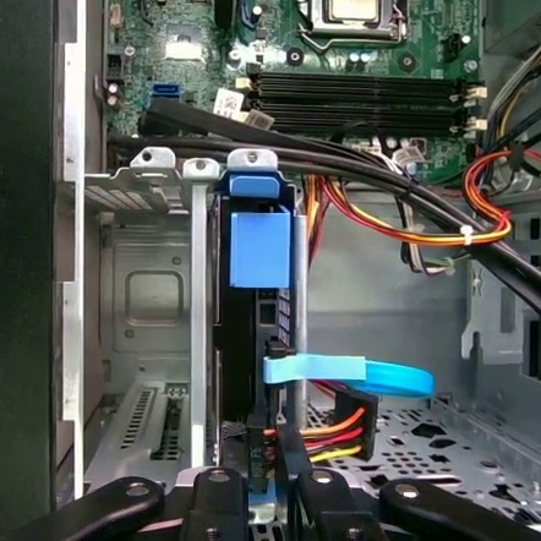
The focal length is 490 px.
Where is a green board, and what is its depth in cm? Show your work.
Position in the image: (181, 50)
Edges: (109, 43), (477, 43)
Span in pixels = 477 - 109 = 368 px
True span: about 24.5 cm
Depth = focal length * true span / span in pixels = 490 * 24.5 / 368 = 32.6 cm
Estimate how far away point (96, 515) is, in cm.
9.0
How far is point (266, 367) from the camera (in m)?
0.161
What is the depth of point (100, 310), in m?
0.317
